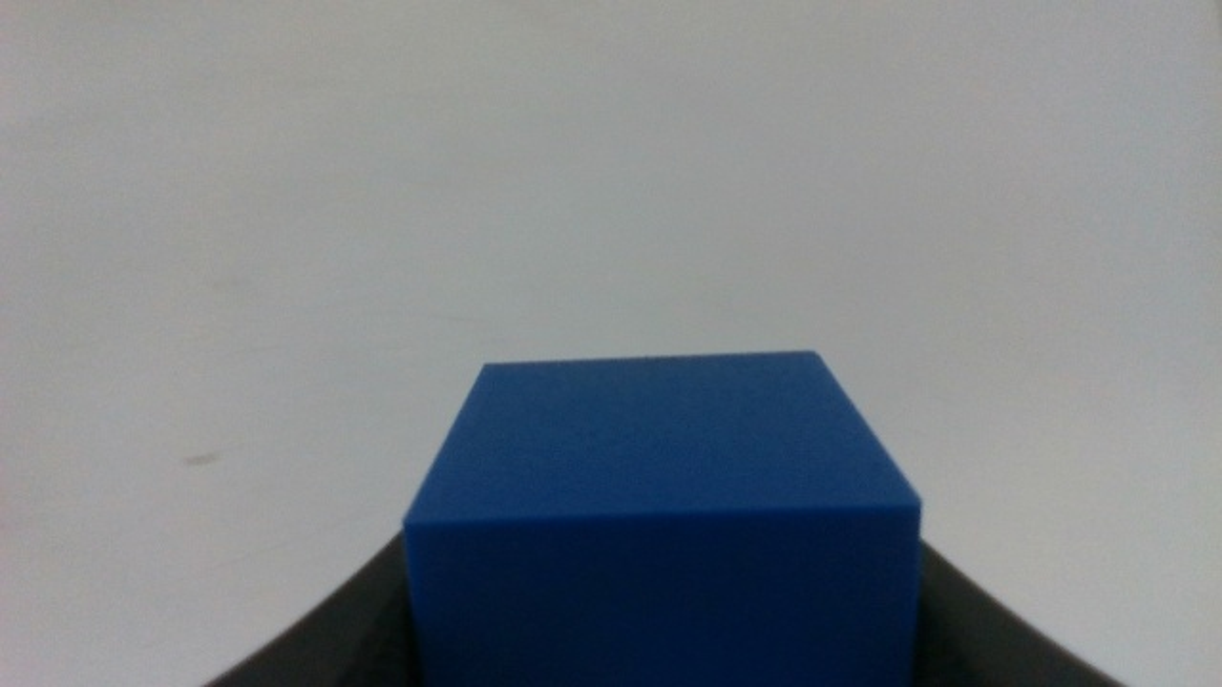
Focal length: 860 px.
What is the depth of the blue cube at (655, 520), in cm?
9.4
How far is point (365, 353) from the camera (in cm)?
28.6
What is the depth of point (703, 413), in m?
0.12
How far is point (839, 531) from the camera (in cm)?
9.5
